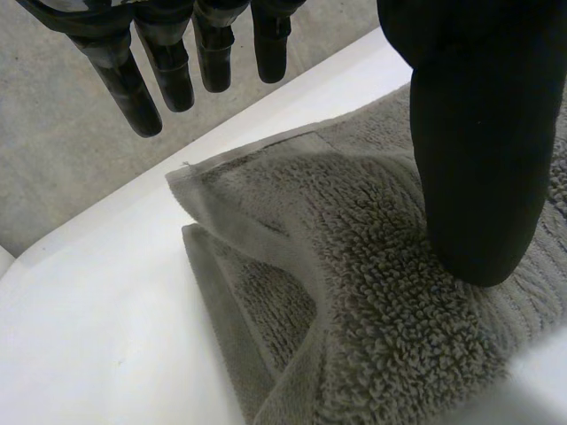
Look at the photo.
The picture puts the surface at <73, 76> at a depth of 50.3 centimetres.
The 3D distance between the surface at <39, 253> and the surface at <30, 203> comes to 11.1 centimetres.
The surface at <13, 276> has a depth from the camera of 44.2 centimetres.
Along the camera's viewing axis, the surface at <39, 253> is 47.6 centimetres out.
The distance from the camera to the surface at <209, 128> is 59.3 centimetres.
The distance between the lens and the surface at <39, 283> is 36.9 centimetres.
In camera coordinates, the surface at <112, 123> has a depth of 54.0 centimetres.
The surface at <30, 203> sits 53.8 centimetres from the camera.
